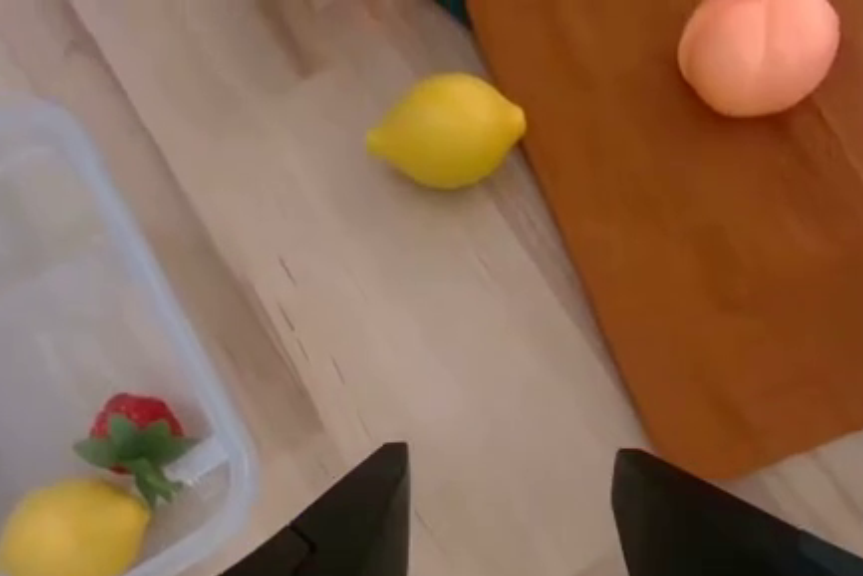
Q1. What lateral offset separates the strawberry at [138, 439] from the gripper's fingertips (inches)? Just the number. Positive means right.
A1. -4.9

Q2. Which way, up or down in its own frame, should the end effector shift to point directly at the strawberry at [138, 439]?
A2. down

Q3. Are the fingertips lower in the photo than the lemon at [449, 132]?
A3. yes

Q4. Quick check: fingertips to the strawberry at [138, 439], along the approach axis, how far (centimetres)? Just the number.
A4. 11.9

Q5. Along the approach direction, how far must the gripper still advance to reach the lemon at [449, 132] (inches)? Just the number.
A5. 6.6

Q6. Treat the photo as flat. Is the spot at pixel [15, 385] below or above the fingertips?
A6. above

